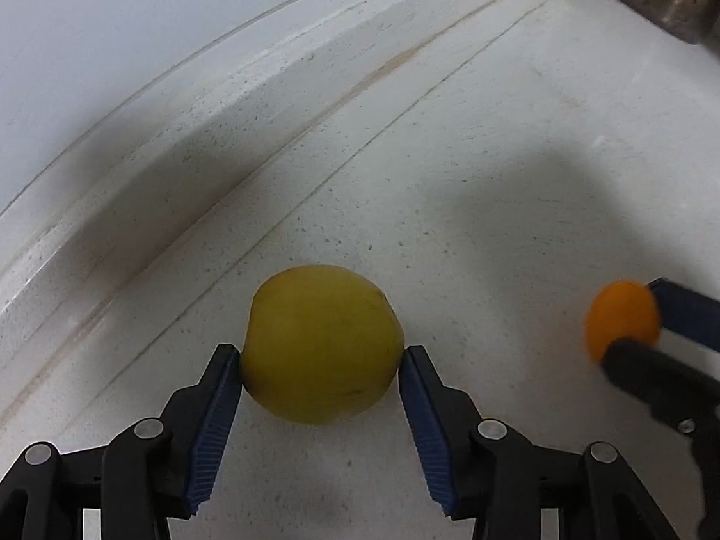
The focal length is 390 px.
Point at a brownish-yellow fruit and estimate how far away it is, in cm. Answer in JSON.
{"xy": [322, 347], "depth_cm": 10.0}
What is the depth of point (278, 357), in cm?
10.1
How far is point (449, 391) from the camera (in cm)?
8.9
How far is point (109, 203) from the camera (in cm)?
12.4
